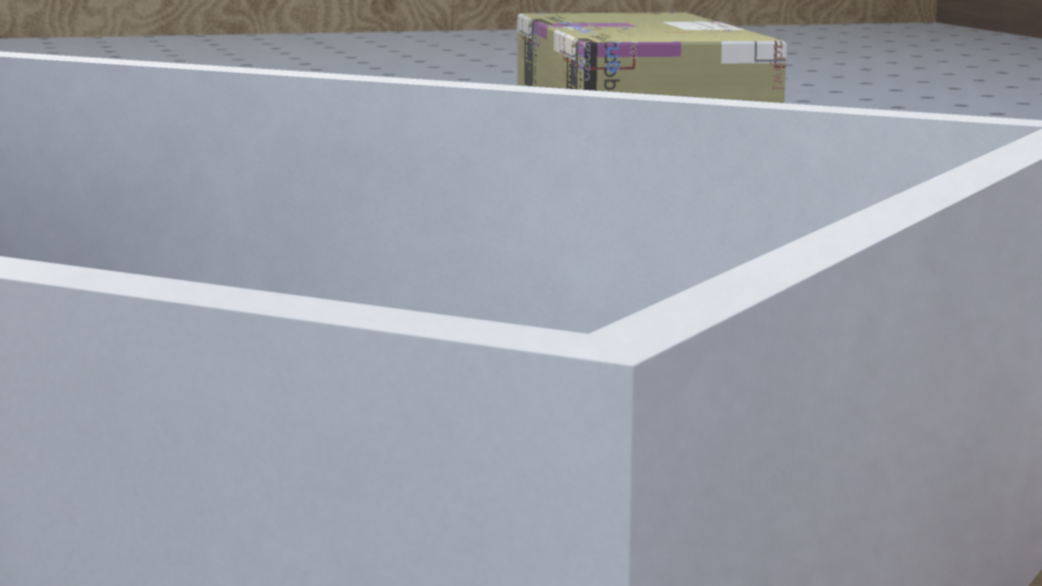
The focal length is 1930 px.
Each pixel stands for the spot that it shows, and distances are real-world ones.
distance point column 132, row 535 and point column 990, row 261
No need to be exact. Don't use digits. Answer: one hundred thirty-eight millimetres
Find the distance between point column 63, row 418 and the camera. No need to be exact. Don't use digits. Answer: two hundred ten millimetres
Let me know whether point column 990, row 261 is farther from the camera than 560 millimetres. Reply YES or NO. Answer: NO
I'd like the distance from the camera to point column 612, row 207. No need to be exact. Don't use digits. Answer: three hundred eighty-eight millimetres
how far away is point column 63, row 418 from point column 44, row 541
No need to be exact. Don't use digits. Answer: fifteen millimetres
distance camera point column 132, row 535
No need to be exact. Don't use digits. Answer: two hundred nine millimetres
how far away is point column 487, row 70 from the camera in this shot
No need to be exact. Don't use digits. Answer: one thousand one hundred eighty-two millimetres
